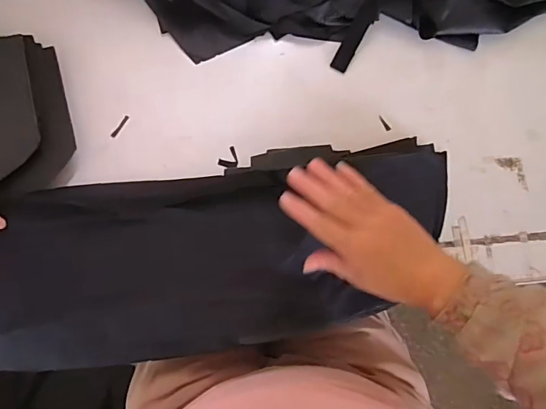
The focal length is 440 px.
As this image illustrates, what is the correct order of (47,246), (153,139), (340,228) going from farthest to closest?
(153,139), (47,246), (340,228)

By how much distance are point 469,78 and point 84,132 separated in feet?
1.541

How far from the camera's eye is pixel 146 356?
0.473m

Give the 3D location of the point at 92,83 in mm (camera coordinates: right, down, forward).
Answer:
(-211, -141, 503)

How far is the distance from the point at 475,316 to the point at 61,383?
0.999m

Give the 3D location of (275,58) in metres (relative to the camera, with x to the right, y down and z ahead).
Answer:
(0.002, -0.178, 0.531)

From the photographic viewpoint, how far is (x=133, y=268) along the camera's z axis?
479 mm

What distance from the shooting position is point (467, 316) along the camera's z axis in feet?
1.213

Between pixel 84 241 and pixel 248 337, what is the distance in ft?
0.686

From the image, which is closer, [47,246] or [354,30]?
[47,246]

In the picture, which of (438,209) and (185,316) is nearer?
(185,316)

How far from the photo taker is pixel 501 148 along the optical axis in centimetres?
53.4

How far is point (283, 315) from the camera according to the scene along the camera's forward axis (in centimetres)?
47.4

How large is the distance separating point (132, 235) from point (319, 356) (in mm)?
270

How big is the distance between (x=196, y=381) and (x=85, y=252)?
0.655 feet

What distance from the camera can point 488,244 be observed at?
1.709 ft

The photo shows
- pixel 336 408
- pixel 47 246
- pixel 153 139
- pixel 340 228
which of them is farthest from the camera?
pixel 153 139

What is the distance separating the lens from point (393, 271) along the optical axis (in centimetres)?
39.8

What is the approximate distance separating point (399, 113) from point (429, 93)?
0.046 metres

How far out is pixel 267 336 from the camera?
1.551ft

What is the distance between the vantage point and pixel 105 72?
0.509 metres

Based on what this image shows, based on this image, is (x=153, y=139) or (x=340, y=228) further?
(x=153, y=139)

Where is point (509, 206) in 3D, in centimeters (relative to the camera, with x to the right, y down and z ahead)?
(28.4, 0.2, 52.9)
